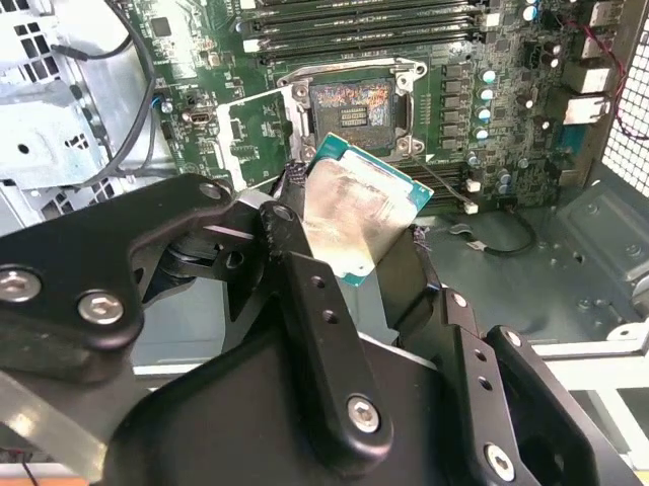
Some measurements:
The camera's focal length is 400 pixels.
Can you tell me whether the spot at pixel (225, 118) or the cpu cover seen at (254, 132) is closer to the camera?
Answer: the spot at pixel (225, 118)
Can you tell me whether the spot at pixel (99, 191) or the spot at pixel (14, 206) is closer to the camera?
Answer: the spot at pixel (14, 206)
Can you tell me whether the spot at pixel (546, 114) or the spot at pixel (598, 42) is closer to the camera?
Answer: the spot at pixel (598, 42)
Not the pixel distance, the real one: how far is the spot at pixel (19, 135) from the cpu cover seen at (254, 132), in centimetres?
Answer: 14.4 cm
